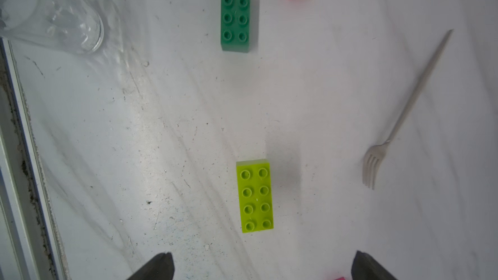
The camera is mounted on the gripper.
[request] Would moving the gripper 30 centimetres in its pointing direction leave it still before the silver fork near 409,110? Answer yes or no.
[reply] no
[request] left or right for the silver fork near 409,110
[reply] right
